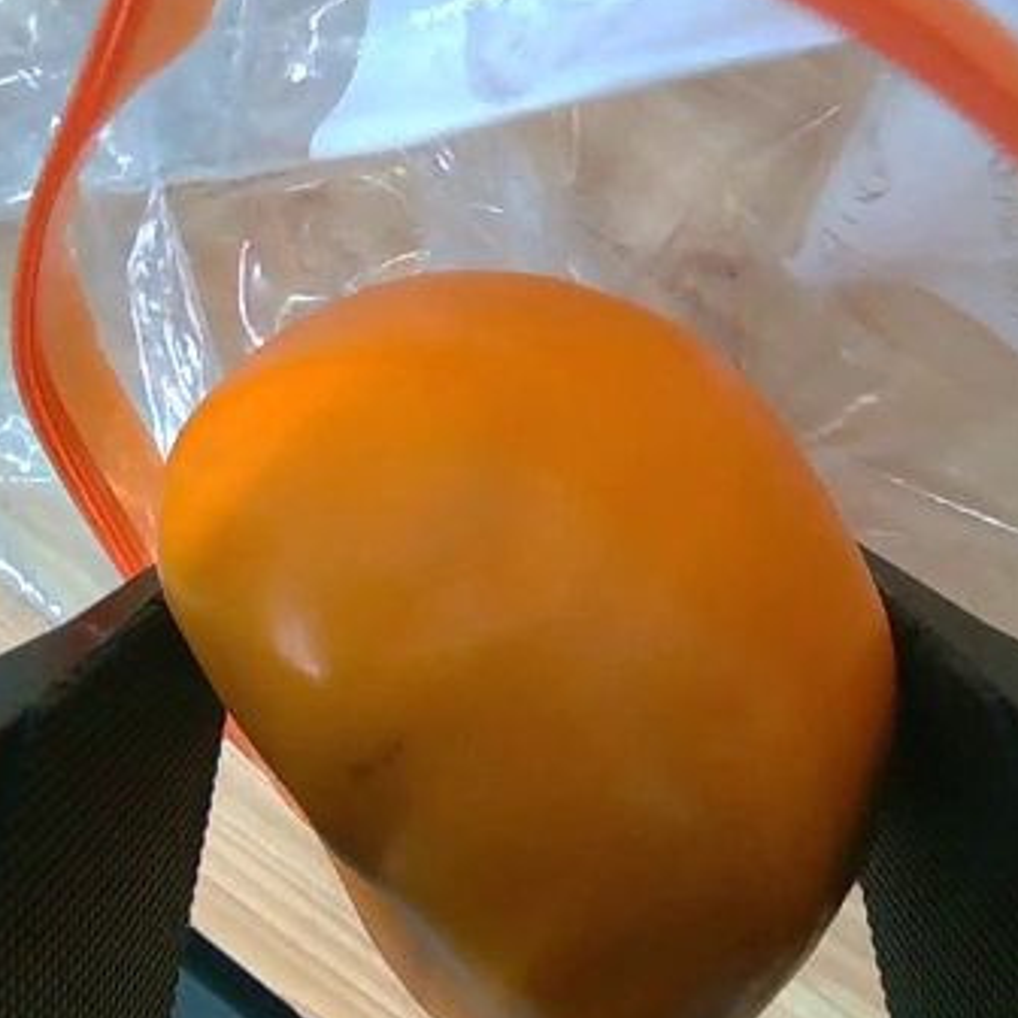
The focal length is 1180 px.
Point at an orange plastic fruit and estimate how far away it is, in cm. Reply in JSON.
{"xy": [522, 586], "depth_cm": 9.0}
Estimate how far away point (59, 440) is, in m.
0.252
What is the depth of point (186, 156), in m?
0.231
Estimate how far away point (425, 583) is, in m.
0.090
